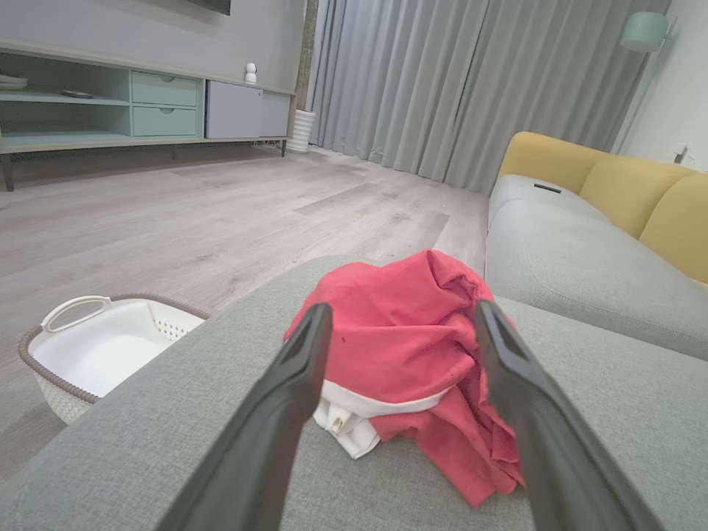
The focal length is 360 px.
The estimated distance from point (61,141) to the low cabinet at (112,104) is 29cm.
Measured from the camera, the low cabinet at (112,104) is 172cm away.
Subtracting the depth of point (222,357) from that of point (265,170) gives 222cm.
